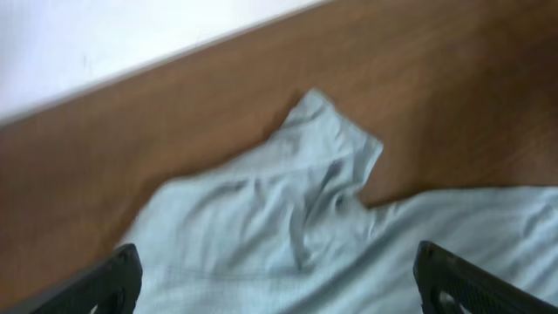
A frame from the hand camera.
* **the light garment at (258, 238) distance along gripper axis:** 12 centimeters
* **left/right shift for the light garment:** 2 centimeters left
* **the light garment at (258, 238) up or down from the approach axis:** down
